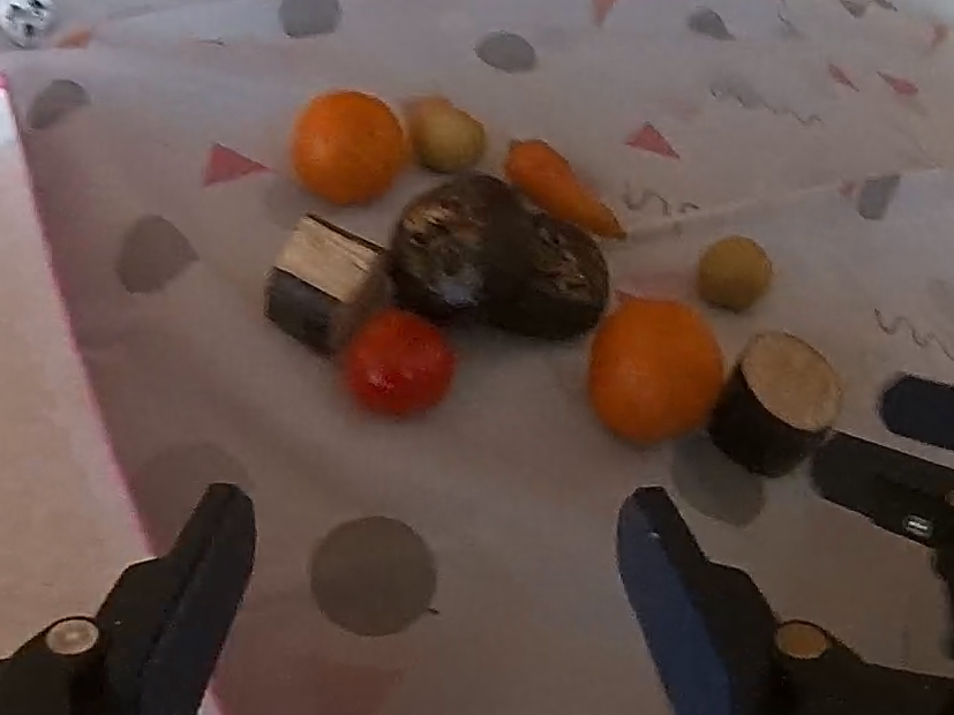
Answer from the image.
Prompt: After a horizontal mirror of the image, is the red tomato at 397,360 found to the left or right of the cut stub at 782,397?
Response: Right.

Prompt: When a scanner sweeps this picture from top to bottom, does it reach the cut stub at 782,397 earlier than the carrot at 539,173?
Response: No.

Prompt: Would a coin placed midway between the cut stub at 782,397 and the carrot at 539,173 be on the left of the carrot at 539,173 in the photo?
Response: No.

